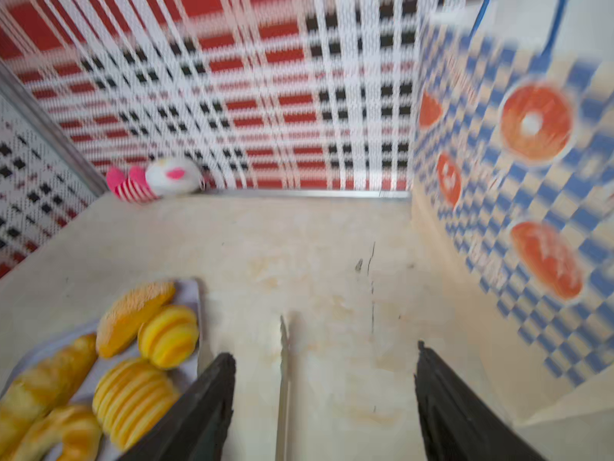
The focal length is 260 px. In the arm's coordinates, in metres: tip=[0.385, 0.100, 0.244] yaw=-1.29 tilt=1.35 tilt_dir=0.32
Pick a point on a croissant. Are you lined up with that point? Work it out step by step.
Croissant: at (47, 385)
Going straight down, the gripper lands: below the picture
Error right in the picture ≈ -0.375 m
Error up in the picture ≈ 0.090 m
Picture right, in the arm's axes = (cos(yaw), sin(yaw)) = (cos(-1.29), sin(-1.29)) = (0.277, -0.961)
Picture up, in the arm's axes = (-sin(yaw), cos(yaw)) = (0.961, 0.277)
Move = error right × picture right + error up × picture up = -0.375 × (0.277, -0.961) + 0.090 × (0.961, 0.277) = (-0.017, 0.385) m
Target = tip + move = (0.385, 0.100) + (-0.017, 0.385) = (0.368, 0.485) m
Distance to move = √((-0.017)² + 0.385²) = 0.385 m
Lined up (within 0.02 m)? 0.385 ≥ 0.02, so no
